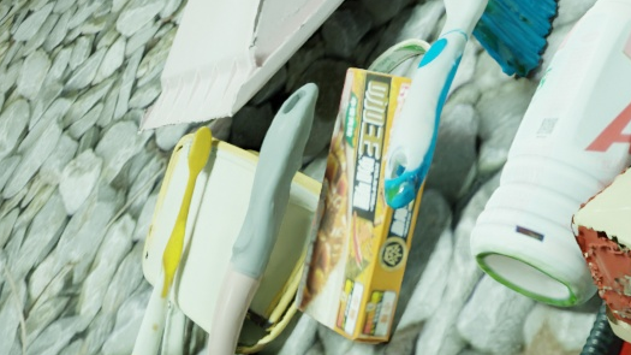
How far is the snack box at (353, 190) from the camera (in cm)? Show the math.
Endpoints: (396, 75), (346, 339)
True size ≈ 16.2 cm
Size in pixels = √((396 − 346)² + (339 − 75)²) = 269 px
Focal length ≈ 1100 px
Depth = focal length × true size ÷ size in pixels = 1100 × 16.2 ÷ 269 = 66.2 cm
